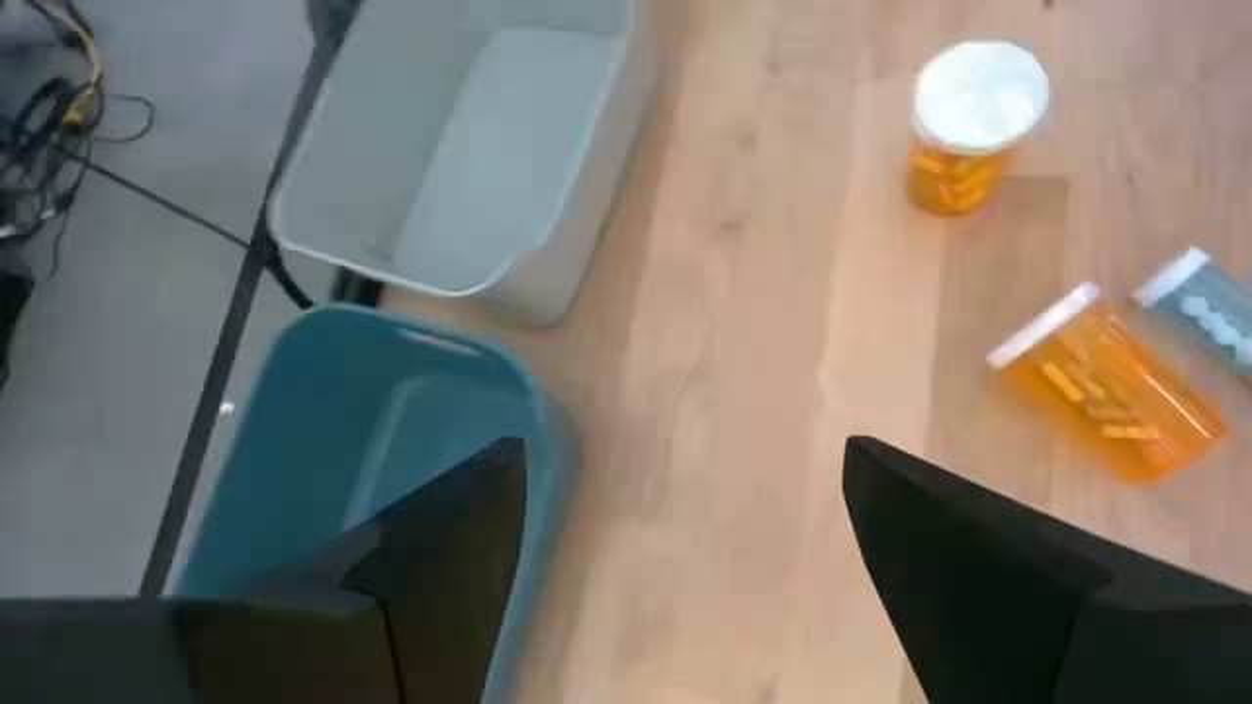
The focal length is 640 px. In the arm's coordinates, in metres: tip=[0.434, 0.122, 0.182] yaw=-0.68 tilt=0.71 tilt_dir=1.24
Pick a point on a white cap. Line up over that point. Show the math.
White cap: pixel (981, 98)
Where the gripper would land: (775, 524)
Error right in the picture ≈ 0.092 m
Error up in the picture ≈ 0.145 m
Picture right, in the arm's axes = (cos(yaw), sin(yaw)) = (cos(-0.68), sin(-0.68)) = (0.778, -0.629)
Picture up, in the arm's axes = (-sin(yaw), cos(yaw)) = (0.629, 0.778)
Move = error right × picture right + error up × picture up = 0.092 × (0.778, -0.629) + 0.145 × (0.629, 0.778) = (0.163, 0.055) m
New position = tip + move = (0.434, 0.122) + (0.163, 0.055) = (0.597, 0.177) m
Length of the move = √(0.163² + 0.055²) = 0.172 m
Lined up before the move (within 0.02 m)? 0.172 ≥ 0.02, so no
